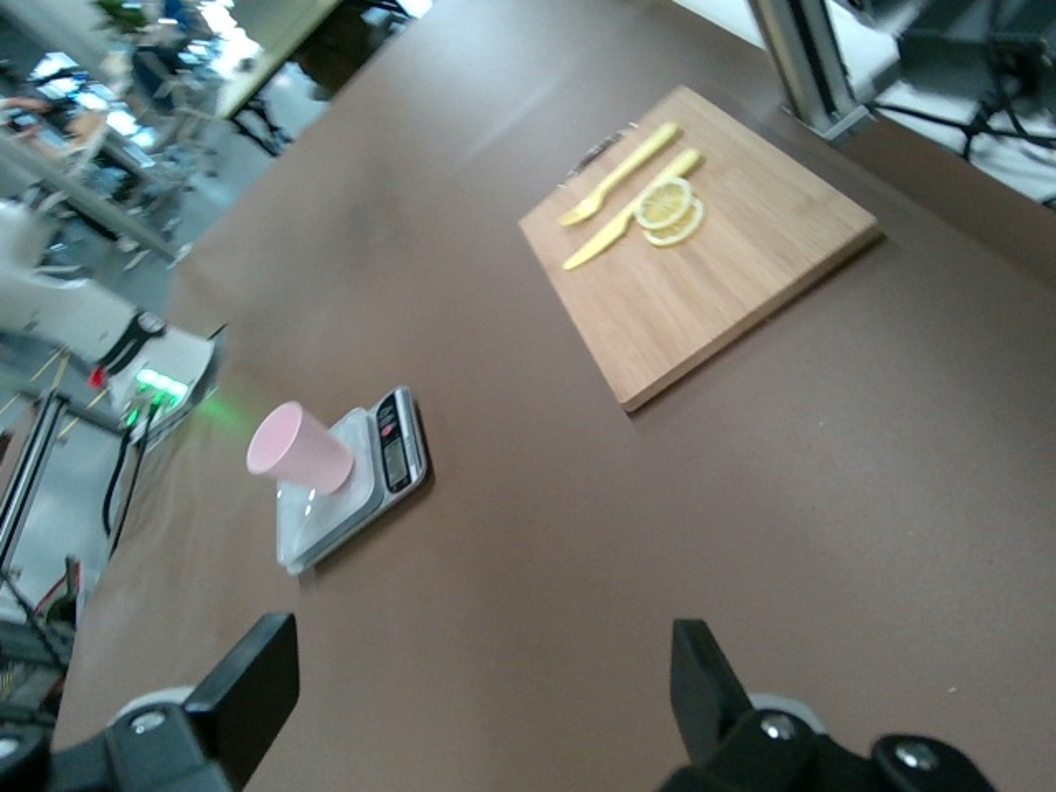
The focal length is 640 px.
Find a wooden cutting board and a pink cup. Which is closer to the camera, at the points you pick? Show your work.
Wooden cutting board: at (743, 281), depth ≈ 51.8 cm
Pink cup: at (299, 447), depth ≈ 61.4 cm
Depths: 51.8 < 61.4
Closer: wooden cutting board
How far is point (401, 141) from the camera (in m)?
1.16
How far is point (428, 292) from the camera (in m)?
0.84
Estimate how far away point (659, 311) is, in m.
0.56
